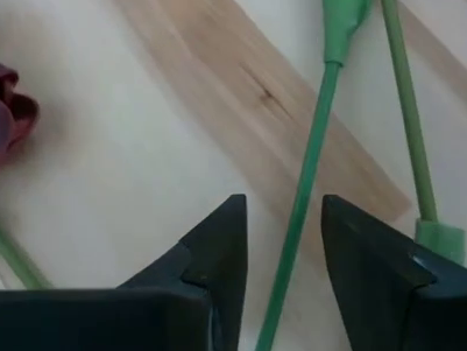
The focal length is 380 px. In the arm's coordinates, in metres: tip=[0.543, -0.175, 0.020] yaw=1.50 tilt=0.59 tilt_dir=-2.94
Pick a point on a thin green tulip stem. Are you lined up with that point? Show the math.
Thin green tulip stem: pixel (295, 215)
Where the gripper would land: (288, 216)
Gap right in the picture ≈ 0.002 m
Gap up in the picture ≈ 0.000 m
Picture right, in the arm's axes = (cos(yaw), sin(yaw)) = (cos(1.50), sin(1.50)) = (0.071, 0.997)
Picture up, in the arm's axes = (-sin(yaw), cos(yaw)) = (-0.997, 0.071)
Move = gap right × picture right + gap up × picture up = 0.002 × (0.071, 0.997) + 0.000 × (-0.997, 0.071) = (0.000, 0.002) m
New position = tip + move = (0.543, -0.175) + (0.000, 0.002) = (0.543, -0.173) m
Length of the move = √(0.000² + 0.002²) = 0.002 m
Lined up (within 0.02 m)? 0.002 < 0.02, so yes
